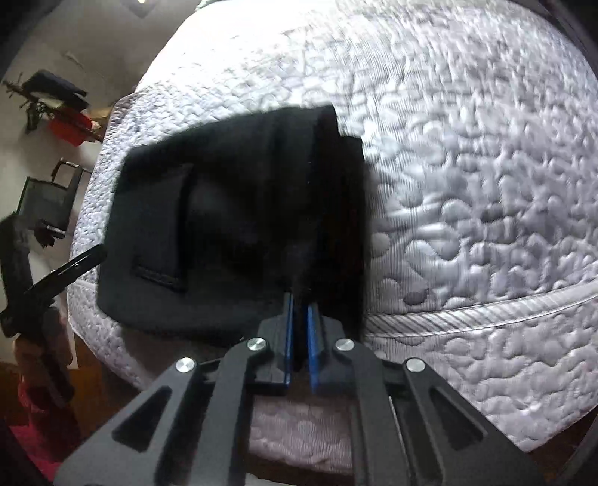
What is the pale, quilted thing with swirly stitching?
A mattress
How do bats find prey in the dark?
Many bats use echolocation, making calls and listening for the echoes.
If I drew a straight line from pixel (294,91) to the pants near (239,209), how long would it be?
About 15.3 centimetres.
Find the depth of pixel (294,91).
19.7 centimetres.
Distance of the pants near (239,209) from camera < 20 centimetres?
yes
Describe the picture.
A gripper with two dark jaws reaches toward a folded black garment on a pale quilted mattress, with another gripper and part of a person's hand at the left.
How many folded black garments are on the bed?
Just one
